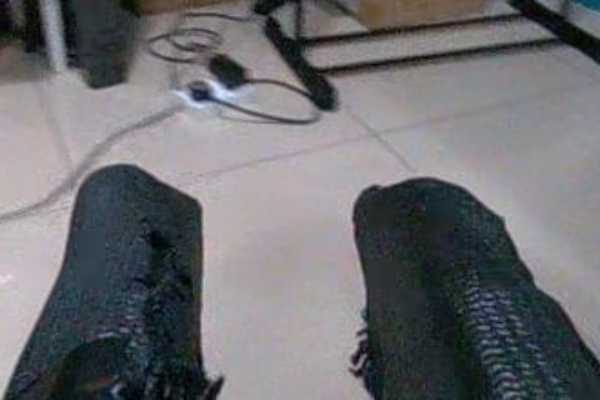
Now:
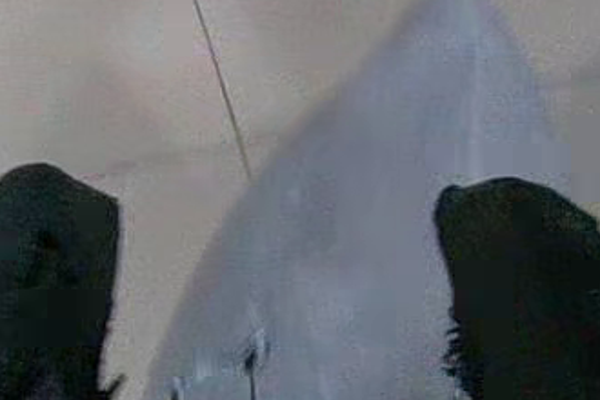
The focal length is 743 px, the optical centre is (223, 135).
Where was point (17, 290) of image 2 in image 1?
on the gripper
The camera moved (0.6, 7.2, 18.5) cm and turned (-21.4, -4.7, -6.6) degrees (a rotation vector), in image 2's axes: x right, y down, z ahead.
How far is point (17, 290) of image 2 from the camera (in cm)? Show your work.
In image 1: it moves with the camera, so can't triangulate
Depth ≈ 7.3 cm
